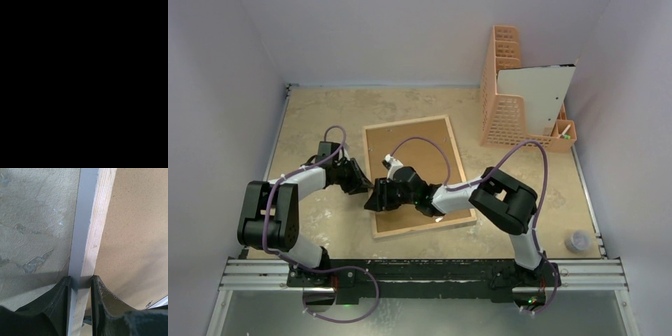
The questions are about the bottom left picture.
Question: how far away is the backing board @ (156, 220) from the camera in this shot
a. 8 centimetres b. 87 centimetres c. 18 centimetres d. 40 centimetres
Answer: c

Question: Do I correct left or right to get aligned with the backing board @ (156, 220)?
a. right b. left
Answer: a

